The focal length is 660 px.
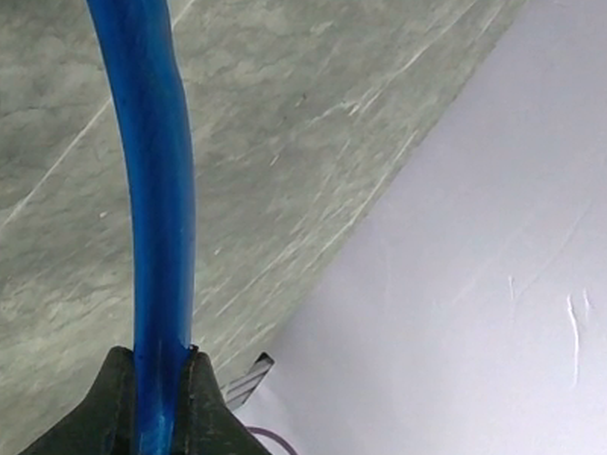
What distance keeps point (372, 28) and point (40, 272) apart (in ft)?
0.711

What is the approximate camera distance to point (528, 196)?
0.634 metres

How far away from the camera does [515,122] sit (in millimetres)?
634

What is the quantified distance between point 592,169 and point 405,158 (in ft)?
0.512

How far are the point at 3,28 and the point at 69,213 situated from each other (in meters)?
0.094

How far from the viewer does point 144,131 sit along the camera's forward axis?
0.352ft

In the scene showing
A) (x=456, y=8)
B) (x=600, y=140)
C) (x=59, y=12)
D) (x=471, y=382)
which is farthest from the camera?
(x=471, y=382)

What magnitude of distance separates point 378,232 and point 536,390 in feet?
0.688

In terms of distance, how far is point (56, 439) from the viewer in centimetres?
8.5

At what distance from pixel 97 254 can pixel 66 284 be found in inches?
0.79

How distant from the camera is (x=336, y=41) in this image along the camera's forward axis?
344mm

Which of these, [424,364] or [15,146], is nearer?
[15,146]

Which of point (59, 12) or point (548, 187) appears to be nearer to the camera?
point (59, 12)

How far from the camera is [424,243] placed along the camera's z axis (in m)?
0.675

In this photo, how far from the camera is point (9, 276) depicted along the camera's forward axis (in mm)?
247

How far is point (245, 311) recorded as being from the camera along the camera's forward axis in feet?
1.765

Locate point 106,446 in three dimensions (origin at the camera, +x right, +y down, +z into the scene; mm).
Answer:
(-26, 29, 83)

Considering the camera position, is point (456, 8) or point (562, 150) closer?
point (456, 8)

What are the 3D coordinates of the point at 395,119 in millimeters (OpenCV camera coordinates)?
(64, -78, 505)

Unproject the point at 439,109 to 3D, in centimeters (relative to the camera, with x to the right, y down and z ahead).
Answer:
(11.0, -9.6, 58.2)

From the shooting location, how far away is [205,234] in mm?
372

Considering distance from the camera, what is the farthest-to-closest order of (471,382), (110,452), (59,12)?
1. (471,382)
2. (59,12)
3. (110,452)

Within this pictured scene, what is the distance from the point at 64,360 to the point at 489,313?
0.439m
